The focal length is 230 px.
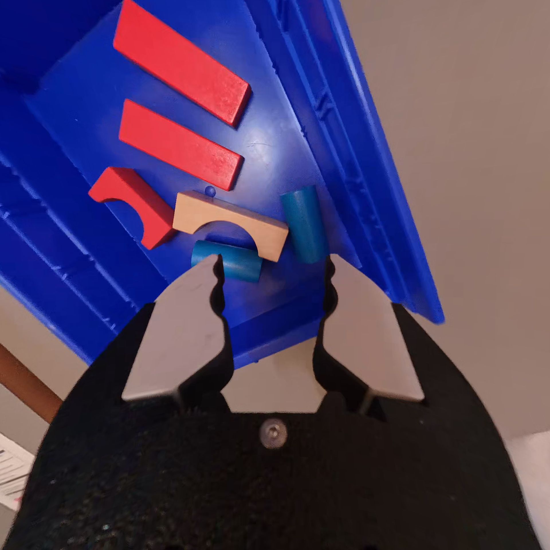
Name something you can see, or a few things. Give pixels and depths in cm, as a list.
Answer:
- tan arch block (234, 214): 18.3 cm
- blue bin (342, 143): 12.9 cm

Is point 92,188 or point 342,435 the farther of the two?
point 92,188

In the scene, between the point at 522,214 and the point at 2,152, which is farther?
the point at 522,214

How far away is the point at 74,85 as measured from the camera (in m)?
0.18

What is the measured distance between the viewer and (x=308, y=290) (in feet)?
0.78

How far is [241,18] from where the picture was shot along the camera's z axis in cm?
16.0

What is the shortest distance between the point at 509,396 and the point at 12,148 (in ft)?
1.79

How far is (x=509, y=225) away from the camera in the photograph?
209 millimetres

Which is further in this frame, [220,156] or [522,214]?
[522,214]

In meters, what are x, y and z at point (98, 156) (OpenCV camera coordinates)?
(-0.150, -0.101, 0.197)

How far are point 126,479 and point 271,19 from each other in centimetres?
20.5

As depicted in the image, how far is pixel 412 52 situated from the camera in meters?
0.17

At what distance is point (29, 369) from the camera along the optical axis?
298 mm

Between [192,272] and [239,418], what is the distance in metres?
0.07

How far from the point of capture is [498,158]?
0.622 feet

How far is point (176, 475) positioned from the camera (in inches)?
1.70

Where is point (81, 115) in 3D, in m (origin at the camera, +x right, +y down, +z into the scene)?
(-0.156, -0.128, 0.185)

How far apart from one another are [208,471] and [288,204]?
169mm
